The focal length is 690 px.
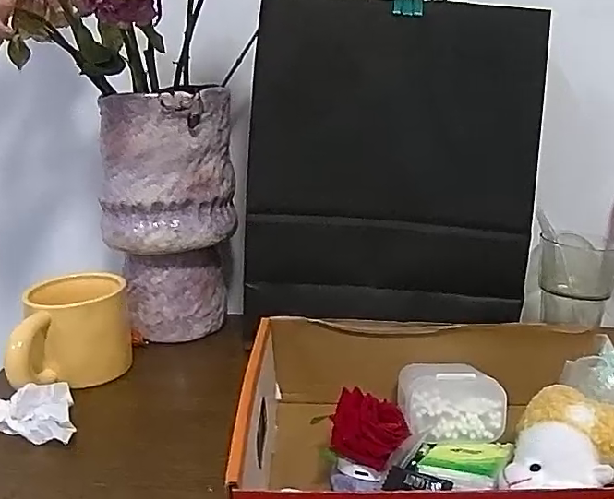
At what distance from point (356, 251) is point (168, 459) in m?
0.255

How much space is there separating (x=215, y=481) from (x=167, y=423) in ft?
0.298

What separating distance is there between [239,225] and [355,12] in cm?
25.4

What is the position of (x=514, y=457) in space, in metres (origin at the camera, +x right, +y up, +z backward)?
(0.124, -0.123, -0.384)

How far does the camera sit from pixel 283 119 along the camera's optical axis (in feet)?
1.968

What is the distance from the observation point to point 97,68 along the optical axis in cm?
58.5

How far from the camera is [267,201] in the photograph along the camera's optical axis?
61.5 centimetres

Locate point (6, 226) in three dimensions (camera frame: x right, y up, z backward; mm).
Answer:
(-358, 42, -771)

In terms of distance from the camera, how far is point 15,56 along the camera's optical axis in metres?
0.537

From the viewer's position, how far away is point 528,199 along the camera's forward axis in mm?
576

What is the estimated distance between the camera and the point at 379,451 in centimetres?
39.7

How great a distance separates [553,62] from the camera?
66.0 centimetres

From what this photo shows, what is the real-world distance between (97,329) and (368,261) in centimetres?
24.4

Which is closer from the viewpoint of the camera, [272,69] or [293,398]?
[293,398]

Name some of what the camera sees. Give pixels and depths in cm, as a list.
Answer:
- plush toy (580, 445): 37.4 cm
- crumpled tissue (12, 415): 48.6 cm
- yellow mug (77, 330): 55.2 cm

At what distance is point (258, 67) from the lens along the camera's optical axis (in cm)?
59.3

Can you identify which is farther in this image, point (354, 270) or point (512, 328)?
point (354, 270)

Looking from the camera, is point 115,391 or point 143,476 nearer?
point 143,476
